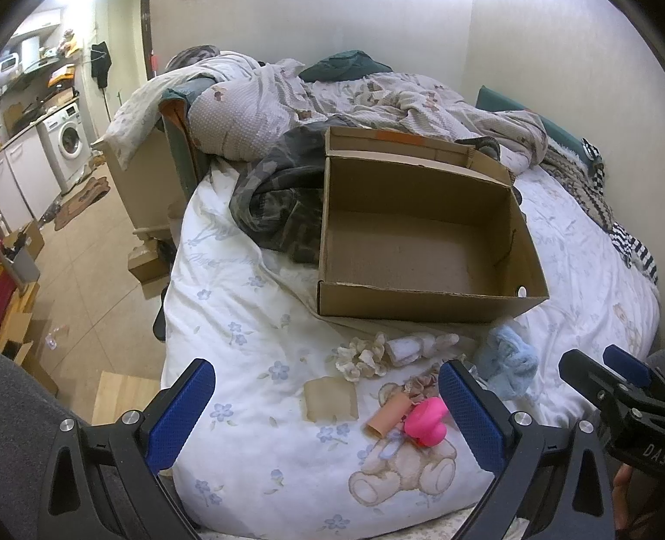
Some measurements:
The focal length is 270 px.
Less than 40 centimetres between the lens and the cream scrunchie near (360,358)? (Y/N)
Y

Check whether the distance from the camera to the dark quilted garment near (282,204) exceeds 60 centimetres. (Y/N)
N

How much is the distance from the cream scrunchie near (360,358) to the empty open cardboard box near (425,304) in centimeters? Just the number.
8.8

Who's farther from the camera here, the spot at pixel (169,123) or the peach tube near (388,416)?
spot at pixel (169,123)

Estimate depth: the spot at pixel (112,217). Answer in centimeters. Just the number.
120.6

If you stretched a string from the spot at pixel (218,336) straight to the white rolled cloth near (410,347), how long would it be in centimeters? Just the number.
21.7

